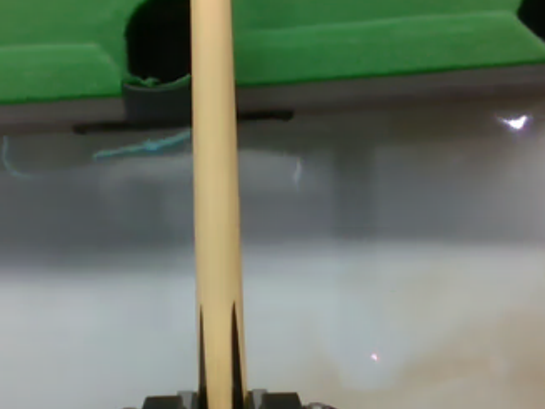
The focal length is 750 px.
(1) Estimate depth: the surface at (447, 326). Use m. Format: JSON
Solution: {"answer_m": 0.346}
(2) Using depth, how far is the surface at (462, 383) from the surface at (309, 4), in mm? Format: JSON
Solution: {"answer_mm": 185}
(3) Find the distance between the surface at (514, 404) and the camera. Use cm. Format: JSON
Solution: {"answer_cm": 35.0}
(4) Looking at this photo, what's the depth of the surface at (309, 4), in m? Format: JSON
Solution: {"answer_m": 0.278}
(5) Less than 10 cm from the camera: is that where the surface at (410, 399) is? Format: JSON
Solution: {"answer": false}
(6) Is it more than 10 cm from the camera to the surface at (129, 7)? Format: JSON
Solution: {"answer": true}
